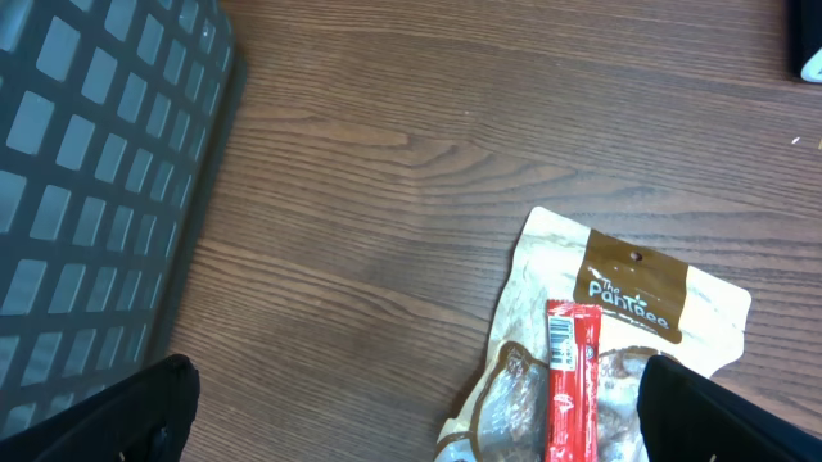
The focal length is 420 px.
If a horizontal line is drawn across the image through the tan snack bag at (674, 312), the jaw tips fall below it.
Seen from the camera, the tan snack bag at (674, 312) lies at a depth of 270 mm.
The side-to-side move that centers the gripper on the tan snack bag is 171 mm right.
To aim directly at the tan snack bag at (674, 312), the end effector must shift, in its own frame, down.
